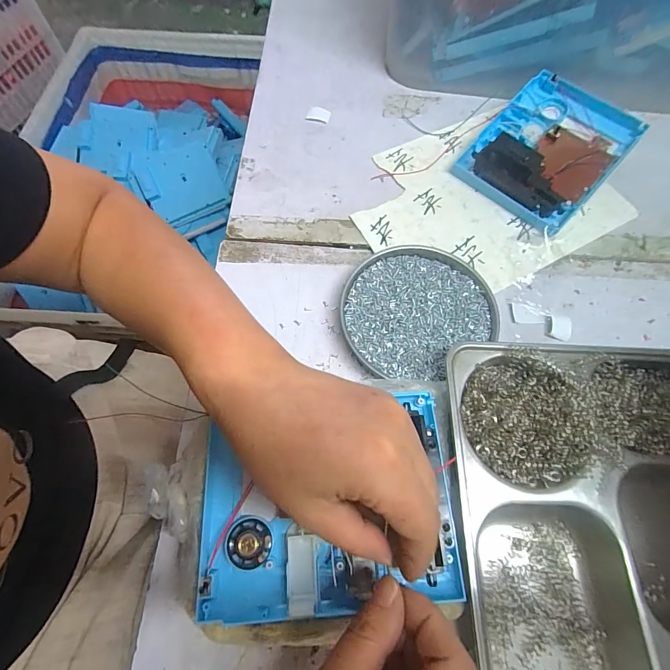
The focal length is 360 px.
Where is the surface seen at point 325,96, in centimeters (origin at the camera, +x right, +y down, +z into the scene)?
(-1.3, -30.7, 46.6)

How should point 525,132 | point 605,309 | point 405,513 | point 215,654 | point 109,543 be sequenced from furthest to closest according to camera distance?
point 525,132 → point 605,309 → point 109,543 → point 215,654 → point 405,513

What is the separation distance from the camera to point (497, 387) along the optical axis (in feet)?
0.91

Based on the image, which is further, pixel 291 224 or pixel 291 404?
pixel 291 224

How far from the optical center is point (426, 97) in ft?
1.53

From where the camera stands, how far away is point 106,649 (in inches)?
10.96

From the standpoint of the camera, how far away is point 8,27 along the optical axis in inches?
43.49

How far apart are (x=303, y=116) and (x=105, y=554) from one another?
503mm

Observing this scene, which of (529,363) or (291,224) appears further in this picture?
(291,224)

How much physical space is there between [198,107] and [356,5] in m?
0.67

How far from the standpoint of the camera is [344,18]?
0.53 metres

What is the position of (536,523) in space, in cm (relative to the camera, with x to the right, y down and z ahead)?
(15.0, 14.0, 26.9)

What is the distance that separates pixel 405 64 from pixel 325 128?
141 mm

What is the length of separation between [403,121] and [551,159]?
0.18m

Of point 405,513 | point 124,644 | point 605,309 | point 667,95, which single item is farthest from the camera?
point 667,95

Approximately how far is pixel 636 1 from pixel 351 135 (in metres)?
0.32

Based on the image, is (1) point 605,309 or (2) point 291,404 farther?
(1) point 605,309

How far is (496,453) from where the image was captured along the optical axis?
0.26m

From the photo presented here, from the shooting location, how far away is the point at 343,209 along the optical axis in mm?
391

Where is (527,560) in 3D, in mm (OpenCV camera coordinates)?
(139, 162, 260)

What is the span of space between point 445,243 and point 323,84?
288 millimetres

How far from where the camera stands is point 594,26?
40.8 centimetres

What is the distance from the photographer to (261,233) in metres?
0.37
